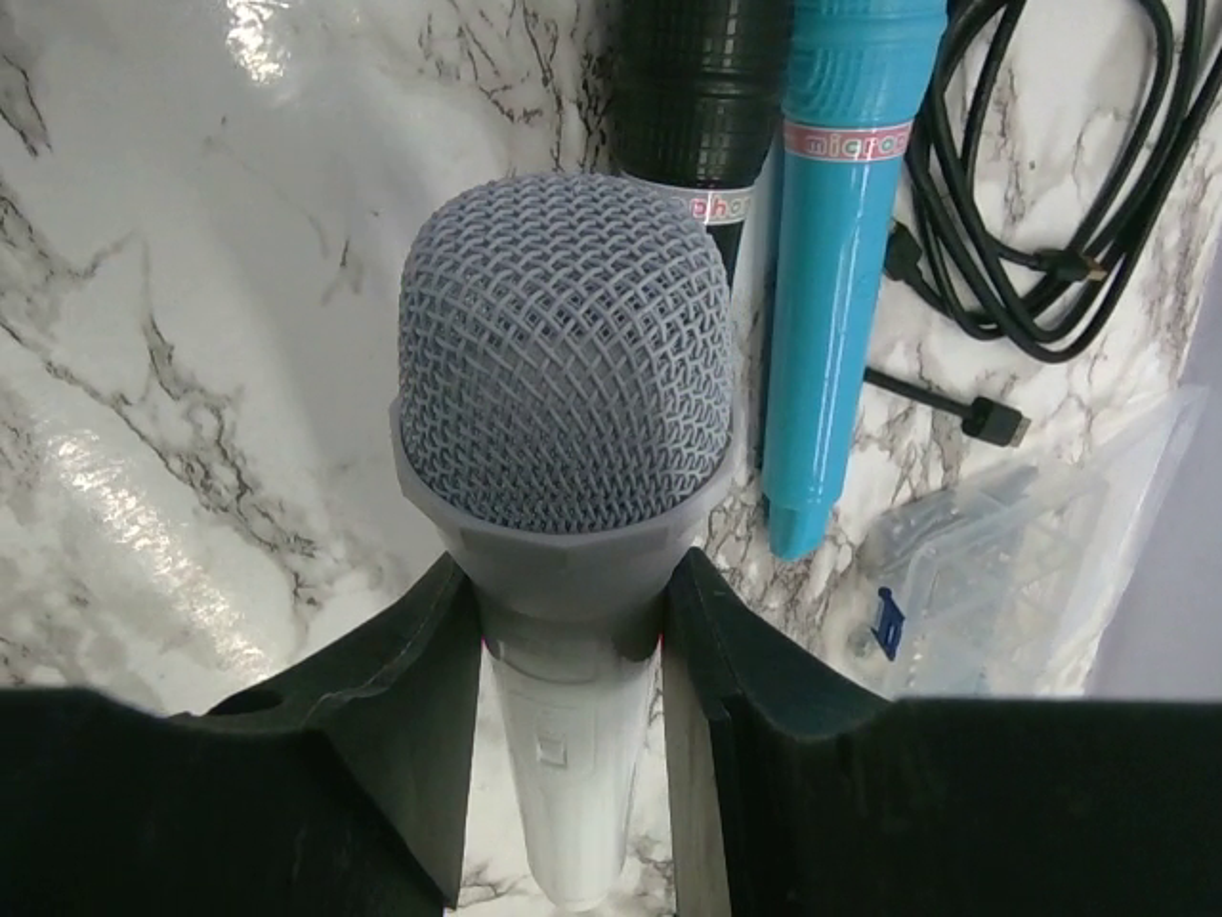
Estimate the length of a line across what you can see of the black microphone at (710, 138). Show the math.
Real span ≈ 4.1 cm
Opposite edges: (611, 130), (769, 143)
Span in pixels = √((769 − 611)² + (143 − 130)²) = 159 px
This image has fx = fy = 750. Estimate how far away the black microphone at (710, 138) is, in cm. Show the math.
Distance = focal length × real span / span in pixels = 750 × 4.1 / 159 = 19.3 cm
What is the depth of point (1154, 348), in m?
0.421
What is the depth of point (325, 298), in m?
0.198
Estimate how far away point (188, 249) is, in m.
0.178
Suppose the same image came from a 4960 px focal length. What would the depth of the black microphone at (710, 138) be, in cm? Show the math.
Distance = focal length × real span / span in pixels = 4960 × 4.1 / 159 = 127.9 cm
